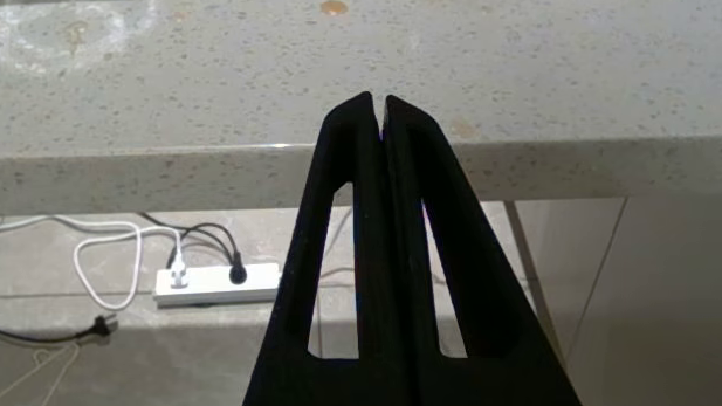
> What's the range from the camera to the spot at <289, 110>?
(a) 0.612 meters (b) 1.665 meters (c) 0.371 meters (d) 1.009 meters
(c) 0.371 meters
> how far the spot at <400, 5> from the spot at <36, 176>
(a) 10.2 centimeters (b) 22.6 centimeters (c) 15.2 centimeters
(b) 22.6 centimeters
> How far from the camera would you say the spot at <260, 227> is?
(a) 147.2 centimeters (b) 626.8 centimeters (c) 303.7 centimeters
(a) 147.2 centimeters
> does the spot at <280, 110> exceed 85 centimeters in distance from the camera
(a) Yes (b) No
(b) No
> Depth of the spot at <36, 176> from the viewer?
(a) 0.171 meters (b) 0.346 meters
(b) 0.346 meters
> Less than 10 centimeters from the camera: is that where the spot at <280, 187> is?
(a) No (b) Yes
(a) No
